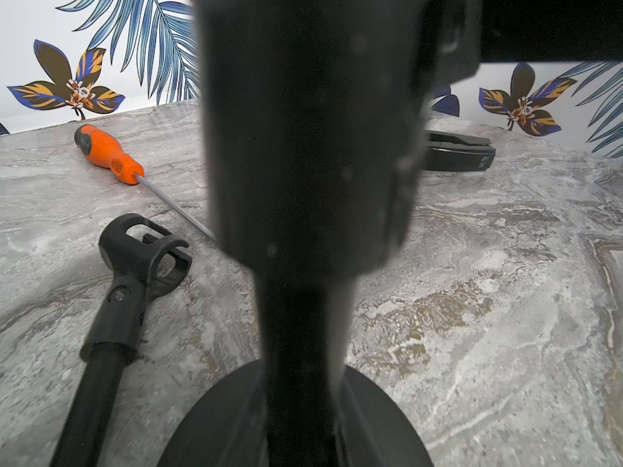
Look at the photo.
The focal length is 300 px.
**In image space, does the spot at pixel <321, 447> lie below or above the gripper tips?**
below

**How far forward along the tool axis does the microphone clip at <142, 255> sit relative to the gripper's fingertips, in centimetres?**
8 cm

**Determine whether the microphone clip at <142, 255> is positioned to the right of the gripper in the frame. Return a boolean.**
false

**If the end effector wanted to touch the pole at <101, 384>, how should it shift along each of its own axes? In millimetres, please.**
89 mm left, 31 mm down, 24 mm forward

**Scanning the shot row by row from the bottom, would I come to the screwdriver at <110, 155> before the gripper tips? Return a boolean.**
false

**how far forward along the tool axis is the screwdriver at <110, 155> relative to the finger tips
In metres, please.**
0.23 m

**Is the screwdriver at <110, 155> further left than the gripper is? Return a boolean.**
true

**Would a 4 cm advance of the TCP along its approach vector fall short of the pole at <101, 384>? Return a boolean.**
false

